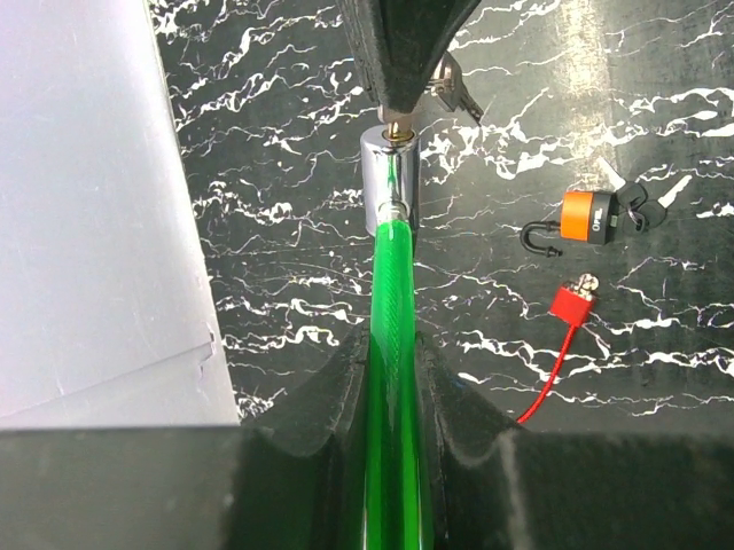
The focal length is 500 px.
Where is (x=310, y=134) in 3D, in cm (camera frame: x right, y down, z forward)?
(-6.8, -17.2, 61.3)

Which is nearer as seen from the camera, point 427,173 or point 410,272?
point 410,272

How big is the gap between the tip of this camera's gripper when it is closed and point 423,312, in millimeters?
430

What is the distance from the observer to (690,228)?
401 mm

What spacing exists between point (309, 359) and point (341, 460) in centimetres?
64.5

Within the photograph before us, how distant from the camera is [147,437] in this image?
3.4 cm

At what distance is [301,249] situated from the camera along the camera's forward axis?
66.2 centimetres

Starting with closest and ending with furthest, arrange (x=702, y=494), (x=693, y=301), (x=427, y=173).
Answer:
(x=702, y=494), (x=693, y=301), (x=427, y=173)

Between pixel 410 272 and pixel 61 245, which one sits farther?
pixel 61 245

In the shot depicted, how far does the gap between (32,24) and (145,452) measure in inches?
31.12

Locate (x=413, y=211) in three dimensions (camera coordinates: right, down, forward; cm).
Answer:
(1.7, -2.2, 17.2)

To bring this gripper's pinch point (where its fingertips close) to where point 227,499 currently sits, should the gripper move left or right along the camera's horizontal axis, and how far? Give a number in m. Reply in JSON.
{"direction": "left", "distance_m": 0.017}

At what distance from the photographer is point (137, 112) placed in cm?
73.9

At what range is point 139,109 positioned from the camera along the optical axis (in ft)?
2.431

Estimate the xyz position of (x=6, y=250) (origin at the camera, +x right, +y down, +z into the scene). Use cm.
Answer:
(-41.9, -2.9, 60.1)

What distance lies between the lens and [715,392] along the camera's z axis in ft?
1.362

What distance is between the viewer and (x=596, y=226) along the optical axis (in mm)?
423

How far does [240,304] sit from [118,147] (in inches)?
10.86

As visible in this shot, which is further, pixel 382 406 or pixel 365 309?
pixel 365 309

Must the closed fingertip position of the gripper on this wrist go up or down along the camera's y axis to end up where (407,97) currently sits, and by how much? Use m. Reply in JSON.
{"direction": "up", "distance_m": 0.076}

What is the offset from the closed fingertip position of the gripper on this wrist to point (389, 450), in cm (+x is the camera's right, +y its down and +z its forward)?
(-0.2, 2.1, -3.8)

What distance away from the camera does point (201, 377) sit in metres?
0.802

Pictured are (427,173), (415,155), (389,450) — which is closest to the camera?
(389,450)

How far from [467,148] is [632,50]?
6.59 inches

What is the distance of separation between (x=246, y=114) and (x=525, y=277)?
1.386 ft

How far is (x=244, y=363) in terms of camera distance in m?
0.784

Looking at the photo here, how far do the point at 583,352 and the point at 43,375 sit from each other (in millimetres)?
627
